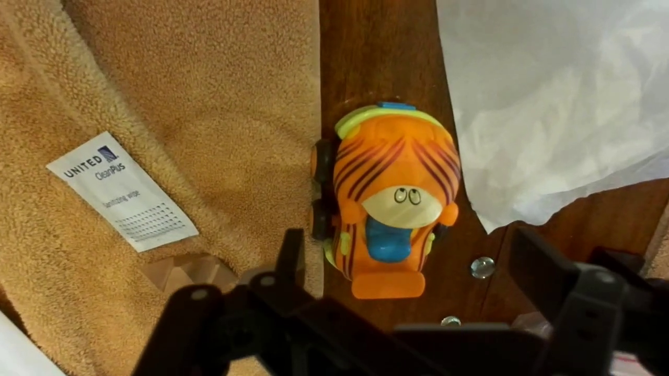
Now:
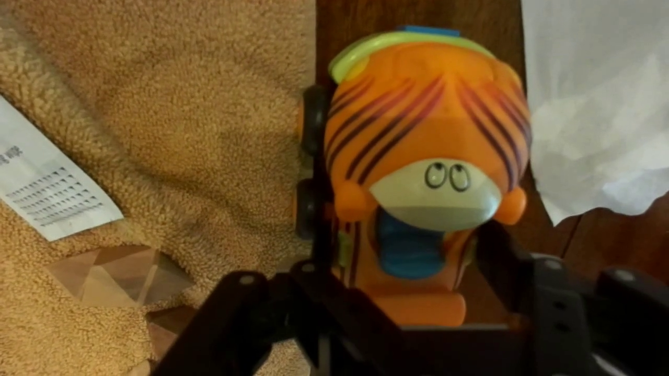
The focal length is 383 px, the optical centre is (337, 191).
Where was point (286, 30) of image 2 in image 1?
[301, 112]
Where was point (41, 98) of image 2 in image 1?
[156, 162]
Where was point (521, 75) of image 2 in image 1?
[453, 135]
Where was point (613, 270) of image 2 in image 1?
on the gripper
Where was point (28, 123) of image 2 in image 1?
[149, 177]
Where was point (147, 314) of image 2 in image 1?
hidden
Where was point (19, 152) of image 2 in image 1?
[137, 194]
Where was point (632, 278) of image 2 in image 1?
on the gripper
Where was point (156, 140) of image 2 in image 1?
[216, 182]
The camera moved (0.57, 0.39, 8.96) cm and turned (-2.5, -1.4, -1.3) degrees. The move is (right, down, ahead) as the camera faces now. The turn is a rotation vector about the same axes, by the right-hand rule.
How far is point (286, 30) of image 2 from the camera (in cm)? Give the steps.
Same point in image 1: (301, 112)
Lens distortion: small
Corrected for the turn = (301, 112) rotated by (2.5, 1.4, 1.3) degrees = (312, 94)
Disparity in y = 94 - 30 = 64 px
Pixels from centre = 94 - 191 = -97 px
Depth = (focal length * move down - pixels from centre * move ahead) / disparity = (383 * 0.39 - (-97) * 8.96) / 64 = (149.37 - (-869.12)) / 64 = 1018.49 / 64 = 15.9 cm
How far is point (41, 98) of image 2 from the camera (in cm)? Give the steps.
Same point in image 1: (156, 162)
Lens distortion: small
Corrected for the turn = (156, 162) rotated by (2.5, 1.4, 1.3) degrees = (167, 142)
Disparity in x = 167 - 41 = 126 px
Pixels from centre = 167 - 337 = -170 px
Depth = (focal length * move right - pixels from centre * move ahead) / disparity = (383 * 0.57 - (-170) * 8.96) / 126 = (218.31 - (-1523.2)) / 126 = 1741.51 / 126 = 13.8 cm
